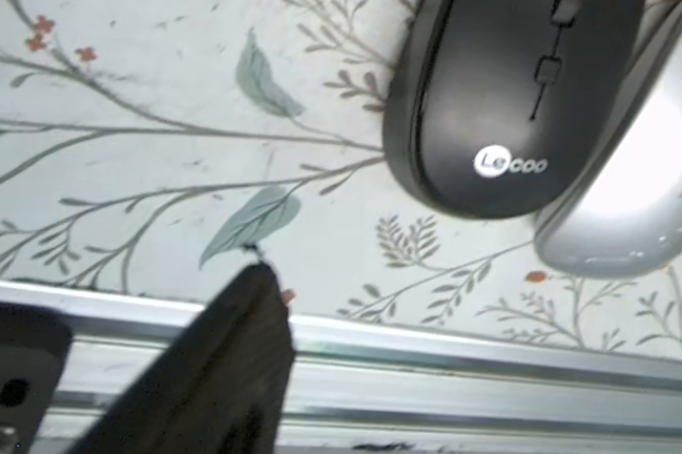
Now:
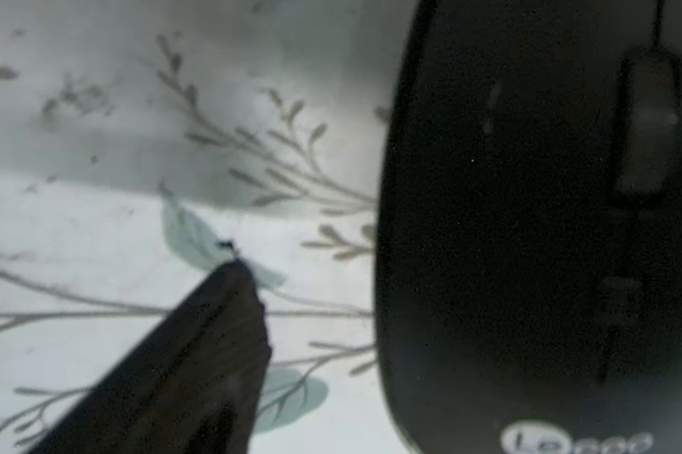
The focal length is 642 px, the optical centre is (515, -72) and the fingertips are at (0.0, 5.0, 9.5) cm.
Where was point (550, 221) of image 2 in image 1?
[515, 26]
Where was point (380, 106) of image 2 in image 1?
out of view
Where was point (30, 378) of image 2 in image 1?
[79, 189]
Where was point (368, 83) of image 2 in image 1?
out of view
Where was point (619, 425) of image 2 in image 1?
[534, 152]
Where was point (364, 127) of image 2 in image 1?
[389, 3]
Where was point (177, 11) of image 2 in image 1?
out of view
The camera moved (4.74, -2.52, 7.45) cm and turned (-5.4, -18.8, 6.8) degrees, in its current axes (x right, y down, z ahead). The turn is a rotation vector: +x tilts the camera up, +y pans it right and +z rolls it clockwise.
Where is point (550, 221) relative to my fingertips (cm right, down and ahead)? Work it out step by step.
Same point in image 1: (515, 26)
Lens distortion: small
Corrected for the turn = (515, 26) rotated by (5.4, 18.8, -6.8) degrees = (741, -45)
Parallax in y = -45 − 221 = -266 px
Pixels from centre = -45 − (-72) = 27 px
Depth = (focal length × move down − pixels from centre × move ahead) / parallax = (642 × (-2.52) − 27 × 7.45) / (-266) = (-1617.84 − 201.15) / (-266) = -1818.99 / (-266) = 6.8 cm
Right of the camera ≈ 0.4 cm
Down from the camera ≈ 2.9 cm
Offset = (right, down, depth) − fingertips = (0.4, 2.9, 6.8) − (0.0, 5.0, 9.5) = (0.4, -2.1, -2.7) cm
Between the fingers? no
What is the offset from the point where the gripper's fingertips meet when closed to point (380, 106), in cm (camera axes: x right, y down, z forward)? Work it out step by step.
Same point in image 1: out of view, so can't triangulate
Estimated depth ≈ 9.6 cm
Right of the camera ≈ -2.0 cm
Down from the camera ≈ 2.5 cm
Offset = (right, down, depth) − fingertips = (-2.0, 2.5, 9.6) − (0.0, 5.0, 9.5) = (-2.0, -2.5, 0.1) cm
Between the fingers? no
